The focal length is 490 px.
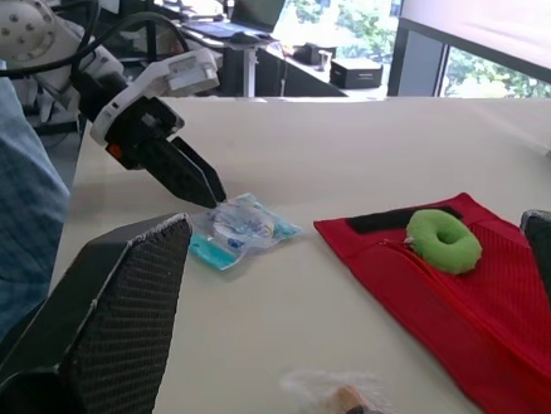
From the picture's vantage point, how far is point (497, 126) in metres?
0.722

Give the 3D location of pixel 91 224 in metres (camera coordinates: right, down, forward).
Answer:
(-0.158, 0.015, 0.431)

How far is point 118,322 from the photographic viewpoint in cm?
7.0

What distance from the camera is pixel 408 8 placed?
152.1 centimetres

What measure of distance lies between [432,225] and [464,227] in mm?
28

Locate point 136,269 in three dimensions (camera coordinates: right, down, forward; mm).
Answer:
(-21, 9, 76)

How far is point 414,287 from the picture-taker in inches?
14.18

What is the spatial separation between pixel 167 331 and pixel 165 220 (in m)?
0.021

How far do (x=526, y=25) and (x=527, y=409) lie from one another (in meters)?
1.035

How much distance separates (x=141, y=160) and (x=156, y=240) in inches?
14.11

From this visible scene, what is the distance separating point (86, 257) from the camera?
0.075 meters

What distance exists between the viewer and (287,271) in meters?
0.388

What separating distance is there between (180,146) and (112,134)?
0.063 meters

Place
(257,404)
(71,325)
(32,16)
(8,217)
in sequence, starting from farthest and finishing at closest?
(8,217)
(32,16)
(257,404)
(71,325)

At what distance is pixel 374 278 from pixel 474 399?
120 mm

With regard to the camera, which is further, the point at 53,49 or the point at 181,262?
the point at 53,49

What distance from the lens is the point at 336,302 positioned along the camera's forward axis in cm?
35.8

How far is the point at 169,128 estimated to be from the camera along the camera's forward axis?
1.415ft

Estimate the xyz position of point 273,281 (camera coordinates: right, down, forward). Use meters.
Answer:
(-0.001, 0.056, 0.376)

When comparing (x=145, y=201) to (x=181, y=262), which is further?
(x=145, y=201)

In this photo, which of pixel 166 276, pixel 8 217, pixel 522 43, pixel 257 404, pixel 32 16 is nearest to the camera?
pixel 166 276

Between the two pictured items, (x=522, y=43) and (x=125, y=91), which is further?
(x=522, y=43)

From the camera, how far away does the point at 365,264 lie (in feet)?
1.280
